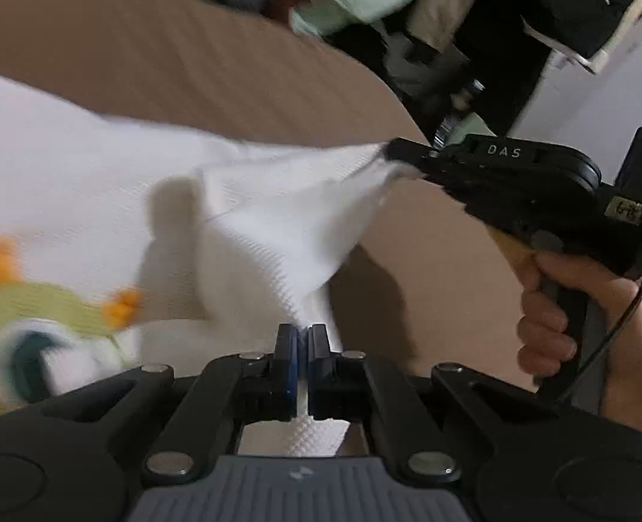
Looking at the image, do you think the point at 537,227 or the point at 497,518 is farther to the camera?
the point at 537,227

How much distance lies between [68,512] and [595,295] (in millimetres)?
253

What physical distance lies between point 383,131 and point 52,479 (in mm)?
515

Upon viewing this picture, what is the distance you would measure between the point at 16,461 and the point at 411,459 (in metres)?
0.063

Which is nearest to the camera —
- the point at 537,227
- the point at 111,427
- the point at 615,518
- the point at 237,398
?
the point at 615,518

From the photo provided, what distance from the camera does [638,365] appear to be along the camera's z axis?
19.6 centimetres

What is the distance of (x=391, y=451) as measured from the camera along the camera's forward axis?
0.220 ft

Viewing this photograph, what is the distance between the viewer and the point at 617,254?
202 millimetres

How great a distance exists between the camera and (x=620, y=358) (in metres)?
0.204

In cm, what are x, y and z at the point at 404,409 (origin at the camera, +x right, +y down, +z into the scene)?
(1.6, 2.8, 8.1)

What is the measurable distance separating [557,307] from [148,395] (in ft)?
0.748

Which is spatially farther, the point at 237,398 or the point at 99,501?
the point at 237,398

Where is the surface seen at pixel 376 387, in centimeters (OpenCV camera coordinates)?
(1.2, 2.7, 9.1)

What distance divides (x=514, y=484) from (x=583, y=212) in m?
0.190

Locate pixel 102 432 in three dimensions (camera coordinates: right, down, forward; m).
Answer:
(-0.037, 0.029, 0.065)

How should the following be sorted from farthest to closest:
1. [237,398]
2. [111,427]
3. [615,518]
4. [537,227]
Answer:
[537,227]
[237,398]
[111,427]
[615,518]

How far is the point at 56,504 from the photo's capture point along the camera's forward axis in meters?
0.048

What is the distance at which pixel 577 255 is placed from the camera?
22.5 cm

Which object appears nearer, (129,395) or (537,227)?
(129,395)

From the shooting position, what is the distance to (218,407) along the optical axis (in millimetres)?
80

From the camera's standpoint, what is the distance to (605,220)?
195 millimetres

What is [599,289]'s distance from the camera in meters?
0.212

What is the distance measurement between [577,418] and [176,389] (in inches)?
3.29
